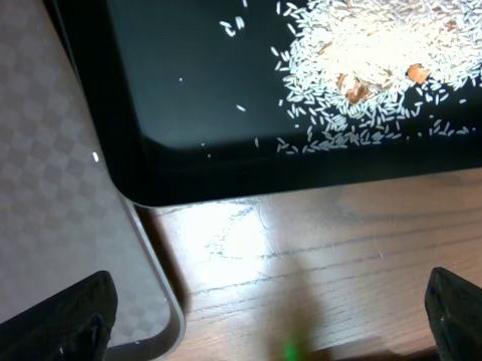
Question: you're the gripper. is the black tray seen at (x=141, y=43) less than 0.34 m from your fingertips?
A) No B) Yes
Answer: B) Yes

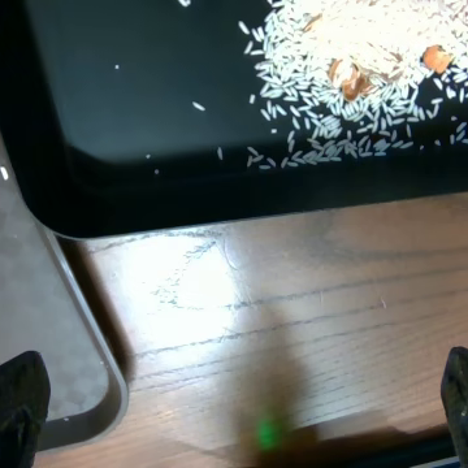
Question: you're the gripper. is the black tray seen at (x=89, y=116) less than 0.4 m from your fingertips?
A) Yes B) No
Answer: A) Yes

